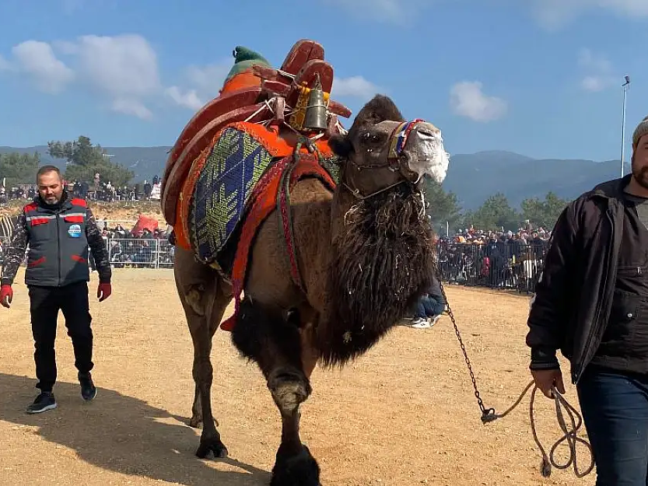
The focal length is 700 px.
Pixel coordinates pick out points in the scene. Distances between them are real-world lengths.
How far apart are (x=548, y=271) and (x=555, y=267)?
1.3 inches

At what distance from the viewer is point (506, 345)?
10.5 m

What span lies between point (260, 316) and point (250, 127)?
1.56m

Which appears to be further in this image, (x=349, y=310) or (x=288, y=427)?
(x=288, y=427)

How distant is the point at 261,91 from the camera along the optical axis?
5570 millimetres

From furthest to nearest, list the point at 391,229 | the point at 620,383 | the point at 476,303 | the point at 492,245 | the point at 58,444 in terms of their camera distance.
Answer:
the point at 492,245
the point at 476,303
the point at 58,444
the point at 391,229
the point at 620,383

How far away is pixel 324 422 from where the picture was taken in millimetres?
6092

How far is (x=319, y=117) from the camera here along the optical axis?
4.89 meters

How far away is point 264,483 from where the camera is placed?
4.68m

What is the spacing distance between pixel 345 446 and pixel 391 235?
2483mm

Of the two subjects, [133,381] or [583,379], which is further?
[133,381]

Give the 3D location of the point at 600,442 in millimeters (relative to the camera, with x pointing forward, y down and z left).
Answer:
(2768, 805, -1119)

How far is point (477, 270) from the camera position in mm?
23635

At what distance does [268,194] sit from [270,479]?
6.24 ft

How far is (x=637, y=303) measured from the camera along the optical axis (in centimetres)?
271

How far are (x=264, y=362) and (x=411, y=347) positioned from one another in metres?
6.22

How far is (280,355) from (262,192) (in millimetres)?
1089

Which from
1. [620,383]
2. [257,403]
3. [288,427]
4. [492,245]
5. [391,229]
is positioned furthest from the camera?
[492,245]

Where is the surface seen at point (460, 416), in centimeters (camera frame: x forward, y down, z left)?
(638, 160, -126)

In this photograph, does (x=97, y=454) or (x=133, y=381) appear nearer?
(x=97, y=454)

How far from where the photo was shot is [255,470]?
496 centimetres

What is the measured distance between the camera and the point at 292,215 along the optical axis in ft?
13.8

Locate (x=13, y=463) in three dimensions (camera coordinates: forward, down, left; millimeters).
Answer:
(4900, 1523, 2137)
